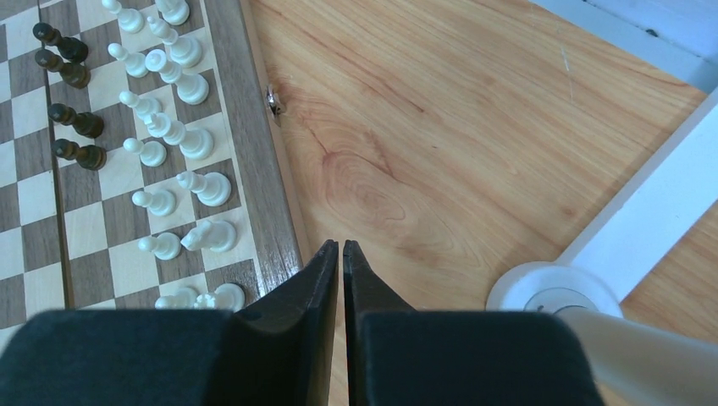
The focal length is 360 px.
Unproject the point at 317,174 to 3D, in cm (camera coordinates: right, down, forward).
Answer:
(-2.4, -1.7, 23.2)

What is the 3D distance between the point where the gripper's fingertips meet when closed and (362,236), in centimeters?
7.3

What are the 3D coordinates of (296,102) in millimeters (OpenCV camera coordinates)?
(-39, -65, 242)

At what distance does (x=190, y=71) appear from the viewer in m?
0.230

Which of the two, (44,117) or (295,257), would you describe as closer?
(295,257)

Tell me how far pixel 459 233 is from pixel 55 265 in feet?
0.818

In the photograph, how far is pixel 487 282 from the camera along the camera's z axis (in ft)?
0.672

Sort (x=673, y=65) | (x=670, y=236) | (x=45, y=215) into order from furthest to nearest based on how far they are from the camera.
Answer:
(x=45, y=215)
(x=673, y=65)
(x=670, y=236)

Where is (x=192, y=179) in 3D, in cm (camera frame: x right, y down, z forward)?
(-8.3, -1.1, 18.4)

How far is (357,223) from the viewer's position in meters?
0.223

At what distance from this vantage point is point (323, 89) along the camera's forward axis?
24.0 centimetres

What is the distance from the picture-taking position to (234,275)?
205mm

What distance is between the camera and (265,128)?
21.6 centimetres

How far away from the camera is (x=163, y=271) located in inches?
8.36

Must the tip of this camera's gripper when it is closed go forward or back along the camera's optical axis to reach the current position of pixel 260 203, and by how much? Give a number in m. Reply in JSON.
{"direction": "forward", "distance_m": 0.060}

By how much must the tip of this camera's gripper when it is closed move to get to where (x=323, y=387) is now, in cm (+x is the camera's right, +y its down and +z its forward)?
(-0.1, 2.4, -6.5)

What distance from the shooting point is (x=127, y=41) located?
0.243m

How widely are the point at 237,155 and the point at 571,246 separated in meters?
0.195

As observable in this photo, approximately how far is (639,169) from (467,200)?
9.4cm

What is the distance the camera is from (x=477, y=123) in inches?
8.62

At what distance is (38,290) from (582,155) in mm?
338

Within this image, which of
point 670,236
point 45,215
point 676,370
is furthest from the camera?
point 45,215

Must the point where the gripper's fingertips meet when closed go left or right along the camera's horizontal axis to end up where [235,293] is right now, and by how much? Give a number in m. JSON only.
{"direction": "left", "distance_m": 0.060}

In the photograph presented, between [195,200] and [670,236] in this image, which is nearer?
[670,236]

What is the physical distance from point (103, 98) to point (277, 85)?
11.4 centimetres

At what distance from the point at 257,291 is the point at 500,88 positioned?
0.185 m

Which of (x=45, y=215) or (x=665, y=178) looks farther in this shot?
(x=45, y=215)
